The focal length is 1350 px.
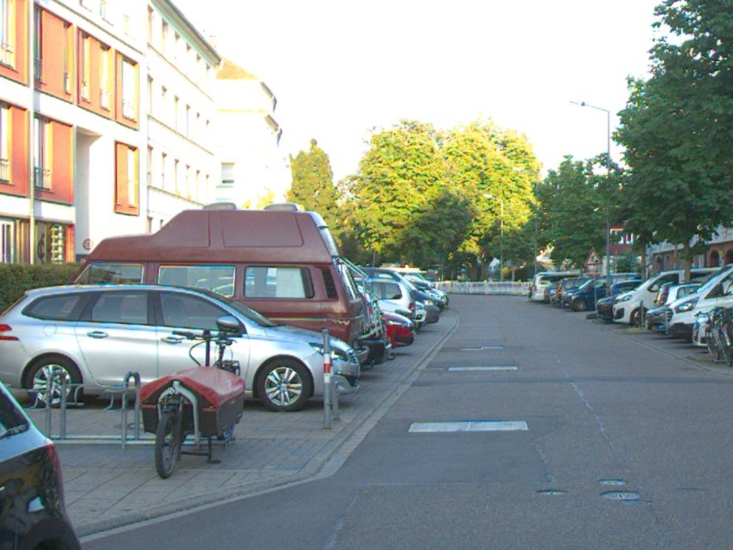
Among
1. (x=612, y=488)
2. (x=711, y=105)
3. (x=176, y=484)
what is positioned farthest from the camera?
(x=711, y=105)

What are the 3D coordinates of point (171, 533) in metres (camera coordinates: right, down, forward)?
(-1.22, 1.56, 8.76)

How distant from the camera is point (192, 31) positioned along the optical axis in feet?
235

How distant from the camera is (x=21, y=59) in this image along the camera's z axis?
4575 centimetres

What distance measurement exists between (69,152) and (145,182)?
10483 mm

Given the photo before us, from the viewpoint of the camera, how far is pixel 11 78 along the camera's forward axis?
44875mm

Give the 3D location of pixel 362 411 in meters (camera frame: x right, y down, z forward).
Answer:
(-0.04, 1.58, 16.64)

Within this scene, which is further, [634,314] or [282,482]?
[634,314]

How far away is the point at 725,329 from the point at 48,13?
30996 millimetres

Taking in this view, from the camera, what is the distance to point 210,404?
1137cm

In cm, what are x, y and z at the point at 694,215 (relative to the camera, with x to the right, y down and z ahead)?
(1024, -177, 4155)

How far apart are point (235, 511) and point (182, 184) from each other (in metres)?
62.2

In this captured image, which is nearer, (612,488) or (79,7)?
(612,488)

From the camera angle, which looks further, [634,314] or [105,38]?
[105,38]

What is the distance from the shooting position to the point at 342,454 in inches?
490

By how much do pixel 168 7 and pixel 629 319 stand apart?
29.1 meters

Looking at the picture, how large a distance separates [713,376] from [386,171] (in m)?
53.2

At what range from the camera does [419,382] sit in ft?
71.0

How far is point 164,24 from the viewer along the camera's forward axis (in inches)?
2612

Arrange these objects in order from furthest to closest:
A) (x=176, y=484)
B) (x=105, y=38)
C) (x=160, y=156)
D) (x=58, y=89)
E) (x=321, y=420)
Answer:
(x=160, y=156), (x=105, y=38), (x=58, y=89), (x=321, y=420), (x=176, y=484)

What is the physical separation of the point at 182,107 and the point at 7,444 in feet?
220

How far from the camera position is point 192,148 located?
73746 millimetres

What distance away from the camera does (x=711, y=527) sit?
8244mm
